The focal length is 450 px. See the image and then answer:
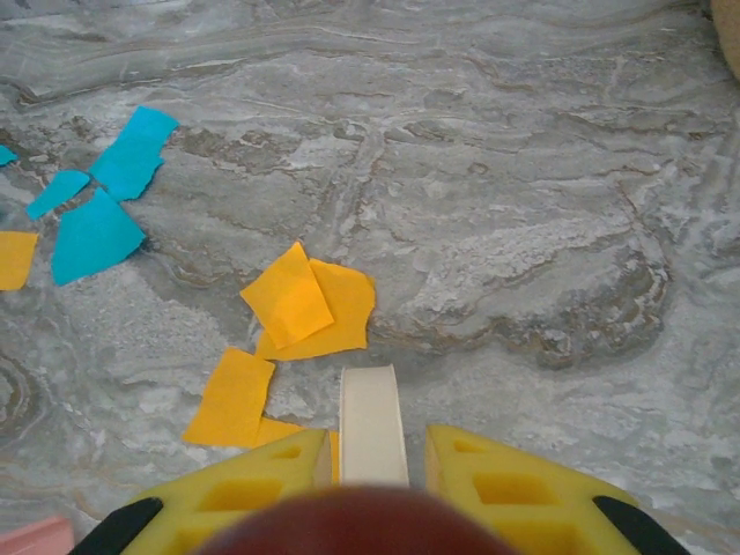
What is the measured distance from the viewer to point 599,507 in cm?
6.0

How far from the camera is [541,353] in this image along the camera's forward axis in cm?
26.1

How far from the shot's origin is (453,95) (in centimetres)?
36.5

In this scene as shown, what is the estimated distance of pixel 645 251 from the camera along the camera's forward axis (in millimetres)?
285

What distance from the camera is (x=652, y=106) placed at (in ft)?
1.123

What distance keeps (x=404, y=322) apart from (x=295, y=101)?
218 mm

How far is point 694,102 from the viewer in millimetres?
341

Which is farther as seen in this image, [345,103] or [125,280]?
[345,103]

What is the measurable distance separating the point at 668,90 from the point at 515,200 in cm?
16.6

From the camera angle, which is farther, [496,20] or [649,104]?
[496,20]

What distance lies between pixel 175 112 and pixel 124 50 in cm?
11.5

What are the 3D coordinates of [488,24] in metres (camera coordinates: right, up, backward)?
(0.105, 0.228, -0.403)

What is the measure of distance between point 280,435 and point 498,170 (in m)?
0.231

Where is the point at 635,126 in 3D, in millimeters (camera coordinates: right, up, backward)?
(197, 113, -335)

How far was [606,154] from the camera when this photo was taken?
32.5cm

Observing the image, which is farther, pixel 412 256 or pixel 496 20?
pixel 496 20

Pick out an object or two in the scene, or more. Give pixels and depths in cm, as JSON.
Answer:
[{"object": "cream brush", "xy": [372, 423], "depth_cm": 9.8}]

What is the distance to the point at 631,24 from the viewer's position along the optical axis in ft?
1.273
